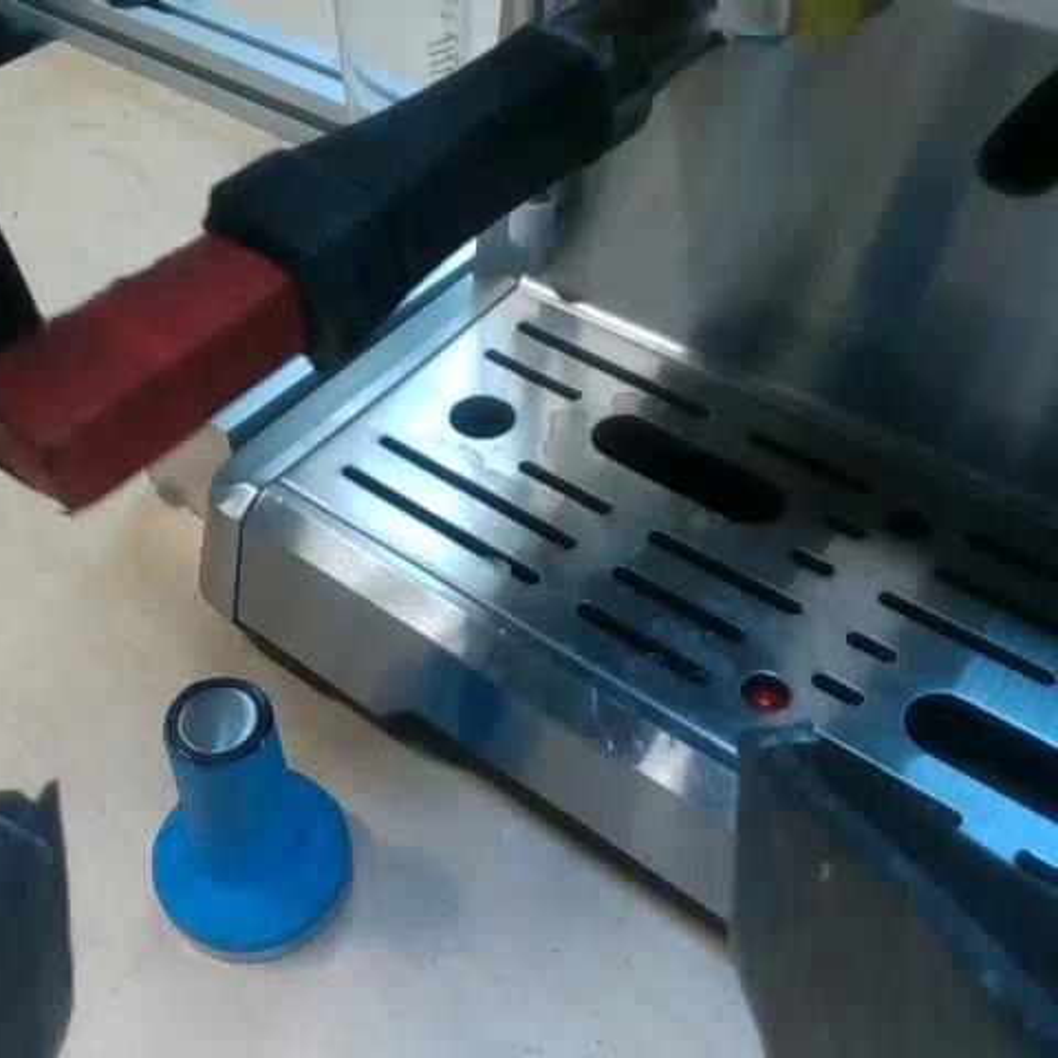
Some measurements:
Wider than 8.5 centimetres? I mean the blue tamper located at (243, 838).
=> No
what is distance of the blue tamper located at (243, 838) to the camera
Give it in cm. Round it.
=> Around 32 centimetres
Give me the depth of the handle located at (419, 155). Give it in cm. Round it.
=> Around 22 centimetres
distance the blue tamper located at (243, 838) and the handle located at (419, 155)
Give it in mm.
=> Around 169 millimetres
